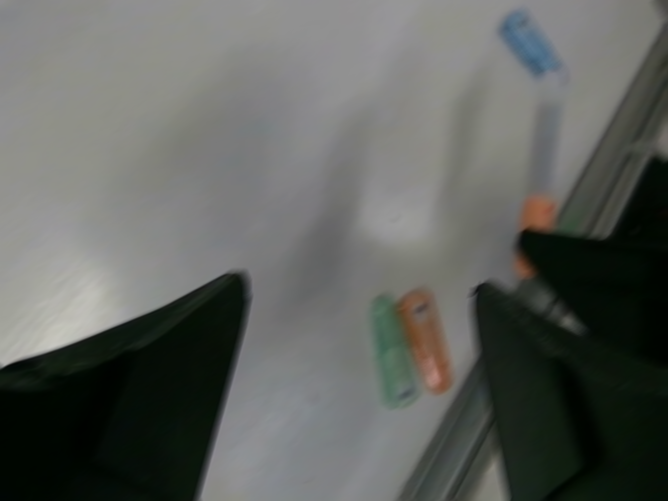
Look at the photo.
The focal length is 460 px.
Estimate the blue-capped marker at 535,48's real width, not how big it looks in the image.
approximately 26mm
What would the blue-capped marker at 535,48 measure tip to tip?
approximately 62mm
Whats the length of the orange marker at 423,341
approximately 86mm
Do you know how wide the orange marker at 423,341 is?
approximately 26mm
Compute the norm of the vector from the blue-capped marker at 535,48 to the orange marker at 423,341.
approximately 277mm
